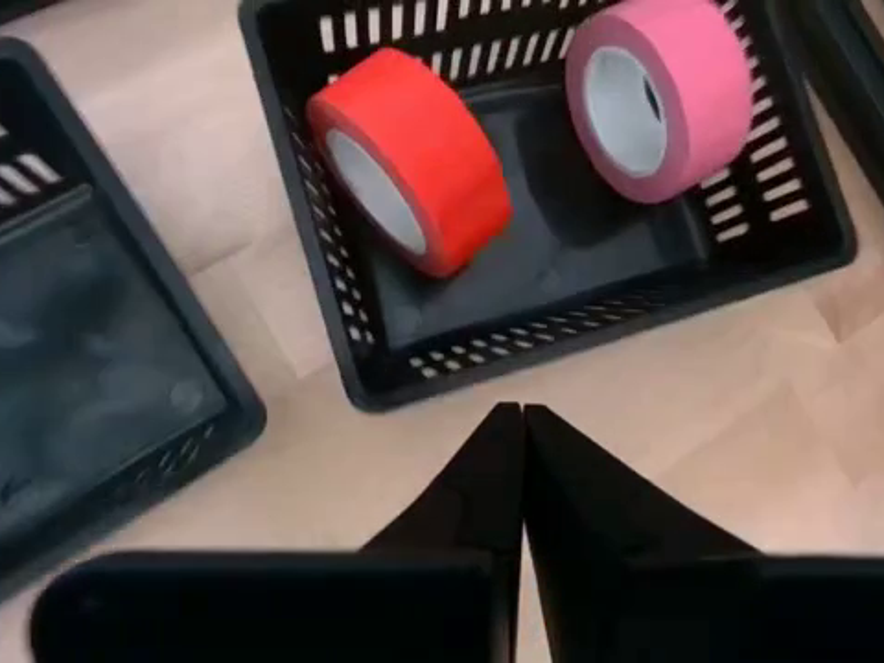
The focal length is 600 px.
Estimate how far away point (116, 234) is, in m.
0.188
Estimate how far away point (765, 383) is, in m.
0.228
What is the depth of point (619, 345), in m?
0.219
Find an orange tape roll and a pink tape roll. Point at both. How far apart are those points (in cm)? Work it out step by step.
Orange tape roll: at (396, 131), depth: about 15.1 cm
Pink tape roll: at (660, 74), depth: about 15.9 cm
Gap in the image plane: about 7.2 cm
Depth gap = 15.9 - 15.1 = 0.8 cm
Distance = sqrt(gap in the image plane^2 + depth gap^2) = sqrt(7.2^2 + 0.8^2) = 7.2 cm
